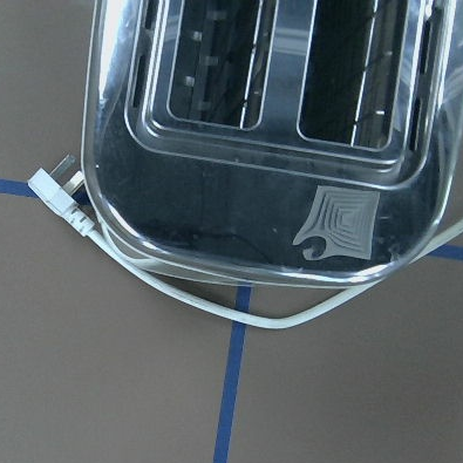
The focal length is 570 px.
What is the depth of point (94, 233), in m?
0.39
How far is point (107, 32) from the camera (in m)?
0.22
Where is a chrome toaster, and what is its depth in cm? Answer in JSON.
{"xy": [271, 130], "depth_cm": 22.0}
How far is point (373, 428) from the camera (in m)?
0.41
